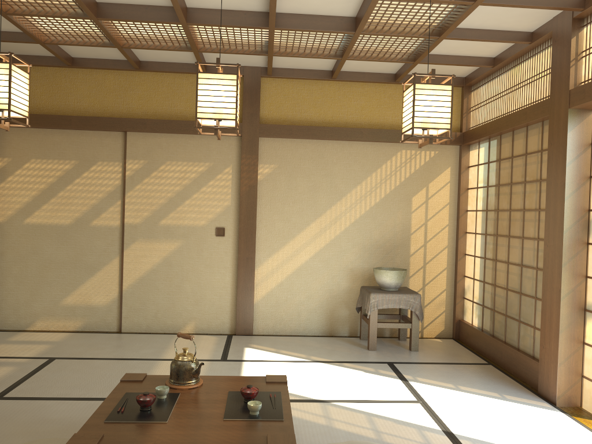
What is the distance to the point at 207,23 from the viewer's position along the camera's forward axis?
13.8ft

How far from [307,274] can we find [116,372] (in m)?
2.34

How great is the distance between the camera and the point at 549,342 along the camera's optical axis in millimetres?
3965

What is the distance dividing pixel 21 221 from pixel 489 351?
5.14m

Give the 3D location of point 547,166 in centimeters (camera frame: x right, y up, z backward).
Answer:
(200, 44, -407)

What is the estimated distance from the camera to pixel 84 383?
3.99 metres

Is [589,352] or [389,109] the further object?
[389,109]

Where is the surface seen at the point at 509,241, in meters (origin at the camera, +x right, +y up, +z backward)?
(2.01, -0.19, -4.84)

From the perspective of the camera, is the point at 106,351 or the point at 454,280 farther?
the point at 454,280

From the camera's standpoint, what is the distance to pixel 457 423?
3.45 metres

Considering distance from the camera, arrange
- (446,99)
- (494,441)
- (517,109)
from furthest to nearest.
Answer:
(517,109) > (494,441) > (446,99)

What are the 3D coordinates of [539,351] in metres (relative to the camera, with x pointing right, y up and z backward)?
(2.03, -1.08, -4.28)

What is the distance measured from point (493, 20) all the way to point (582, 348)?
2.66 meters

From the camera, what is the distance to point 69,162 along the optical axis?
5.67 metres

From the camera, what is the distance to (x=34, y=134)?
18.5ft

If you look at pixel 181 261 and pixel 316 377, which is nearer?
pixel 316 377

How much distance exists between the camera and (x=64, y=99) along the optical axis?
18.5 ft

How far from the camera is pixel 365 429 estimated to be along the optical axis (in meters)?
3.30

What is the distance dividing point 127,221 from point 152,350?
1516 mm

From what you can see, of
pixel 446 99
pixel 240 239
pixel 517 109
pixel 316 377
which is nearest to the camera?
pixel 446 99

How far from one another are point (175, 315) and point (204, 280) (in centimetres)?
51

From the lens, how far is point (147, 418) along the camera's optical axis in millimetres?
2509

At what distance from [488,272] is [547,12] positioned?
2507mm
